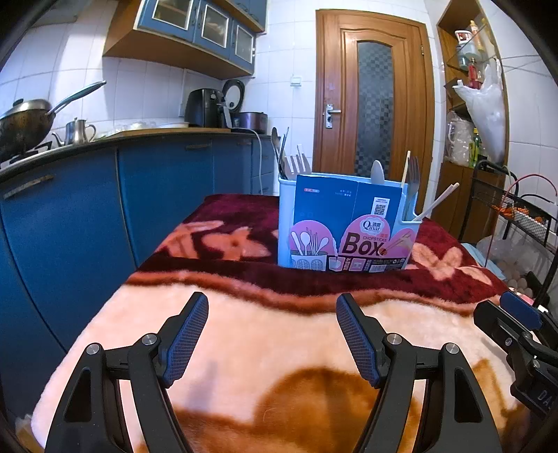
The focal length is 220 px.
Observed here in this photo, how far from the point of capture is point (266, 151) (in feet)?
4.51

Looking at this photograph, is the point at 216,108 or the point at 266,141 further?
the point at 266,141

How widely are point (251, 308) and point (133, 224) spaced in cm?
57.1

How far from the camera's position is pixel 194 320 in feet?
0.30

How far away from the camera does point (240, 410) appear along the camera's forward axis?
104 mm

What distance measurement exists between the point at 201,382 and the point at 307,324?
101 millimetres

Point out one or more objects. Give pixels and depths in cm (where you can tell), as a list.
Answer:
- wok (24, 122)
- blanket-covered table (244, 328): 17.3 cm
- wooden door (373, 115): 117.5 cm
- pale blue utensil holder (284, 223): 24.4 cm

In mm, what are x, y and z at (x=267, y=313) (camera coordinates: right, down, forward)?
(-6, 69, 189)

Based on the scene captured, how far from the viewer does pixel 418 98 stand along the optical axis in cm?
98.6

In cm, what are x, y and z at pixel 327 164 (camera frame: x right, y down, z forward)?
(37.8, -52.1, 142.7)

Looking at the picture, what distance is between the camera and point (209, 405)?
0.345 ft

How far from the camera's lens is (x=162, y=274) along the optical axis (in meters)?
0.23

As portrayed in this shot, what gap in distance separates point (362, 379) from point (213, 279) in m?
0.18

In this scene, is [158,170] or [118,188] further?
[158,170]

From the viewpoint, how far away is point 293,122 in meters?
1.41

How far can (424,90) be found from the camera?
940mm

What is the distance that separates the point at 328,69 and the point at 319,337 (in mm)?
1623

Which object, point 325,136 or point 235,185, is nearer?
point 235,185
